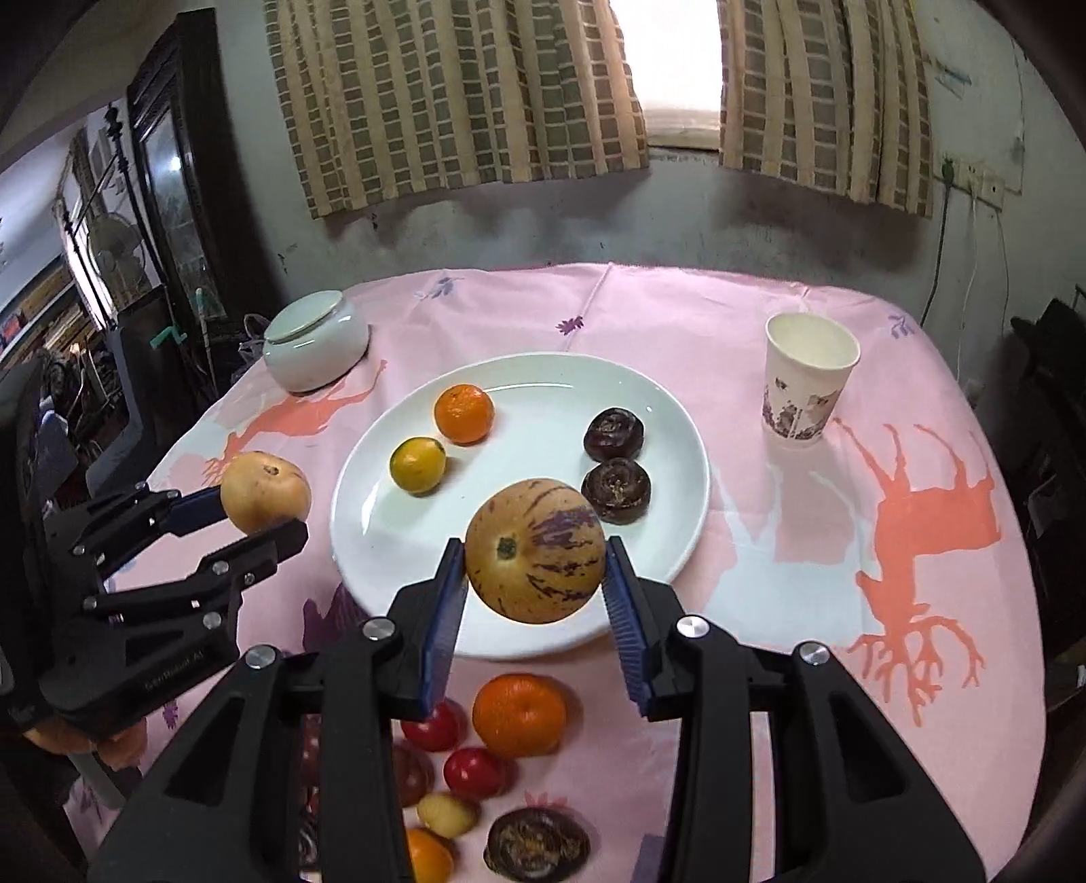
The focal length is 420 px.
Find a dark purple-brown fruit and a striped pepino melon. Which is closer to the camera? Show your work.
Dark purple-brown fruit: at (616, 433), depth ≈ 28.0 cm
Striped pepino melon: at (533, 547), depth ≈ 10.3 cm
Depths: 10.3 < 28.0
Closer: striped pepino melon
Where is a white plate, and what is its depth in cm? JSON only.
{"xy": [390, 538], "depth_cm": 27.1}
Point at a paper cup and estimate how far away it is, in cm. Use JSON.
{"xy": [805, 381], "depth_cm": 22.4}
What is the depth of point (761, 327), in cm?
36.6
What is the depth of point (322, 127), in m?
0.770
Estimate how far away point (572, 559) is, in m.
0.103
